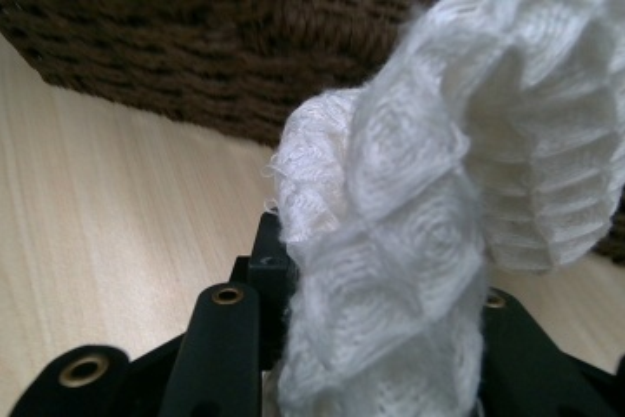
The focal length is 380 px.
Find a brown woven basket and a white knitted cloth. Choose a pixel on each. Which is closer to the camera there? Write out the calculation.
Brown woven basket: pixel (217, 63), depth ≈ 13.1 cm
White knitted cloth: pixel (511, 101), depth ≈ 5.7 cm
Compare the depths: 5.7 < 13.1
Closer to the camera: white knitted cloth
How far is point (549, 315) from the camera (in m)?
0.133
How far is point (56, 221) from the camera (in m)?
0.157
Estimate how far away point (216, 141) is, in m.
0.175
